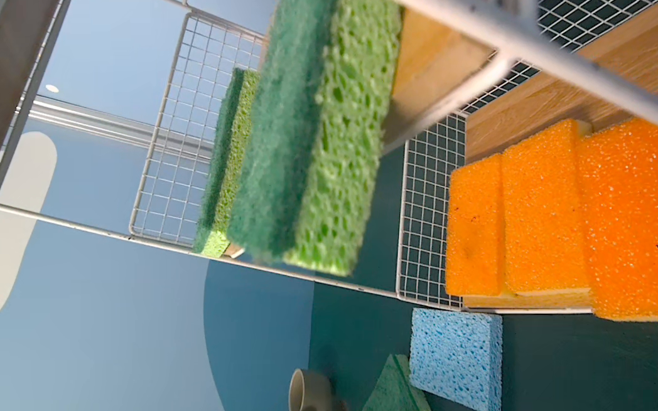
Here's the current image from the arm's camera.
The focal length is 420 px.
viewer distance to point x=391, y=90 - 3.4 inches
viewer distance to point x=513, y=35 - 2.6 inches
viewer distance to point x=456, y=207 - 16.4 inches
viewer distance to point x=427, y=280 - 19.1 inches
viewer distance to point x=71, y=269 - 28.5 inches
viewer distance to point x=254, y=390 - 31.5 inches
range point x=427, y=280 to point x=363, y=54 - 16.9 inches
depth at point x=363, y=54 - 3.3 inches
